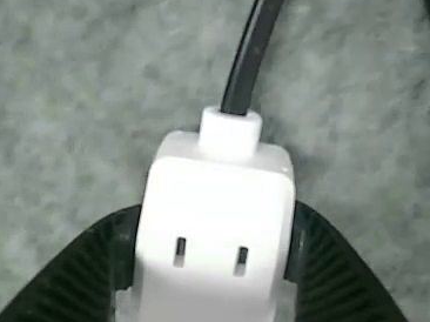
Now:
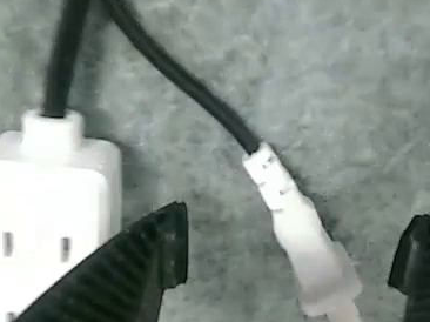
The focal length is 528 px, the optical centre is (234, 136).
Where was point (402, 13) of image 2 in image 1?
out of view
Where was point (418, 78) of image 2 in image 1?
out of view
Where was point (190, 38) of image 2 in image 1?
out of view
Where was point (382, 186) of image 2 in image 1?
out of view
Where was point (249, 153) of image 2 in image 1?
out of view
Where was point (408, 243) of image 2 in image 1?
on the gripper
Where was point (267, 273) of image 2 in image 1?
out of view
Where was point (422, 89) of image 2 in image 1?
out of view
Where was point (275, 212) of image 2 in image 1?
out of view
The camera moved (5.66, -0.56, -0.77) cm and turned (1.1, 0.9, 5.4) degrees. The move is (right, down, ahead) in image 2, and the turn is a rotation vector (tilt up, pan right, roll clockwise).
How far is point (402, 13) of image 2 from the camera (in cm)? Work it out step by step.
Same point in image 1: out of view, so can't triangulate
Estimated depth ≈ 11.6 cm
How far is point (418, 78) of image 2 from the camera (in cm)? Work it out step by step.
Same point in image 1: out of view, so can't triangulate
Estimated depth ≈ 12.3 cm
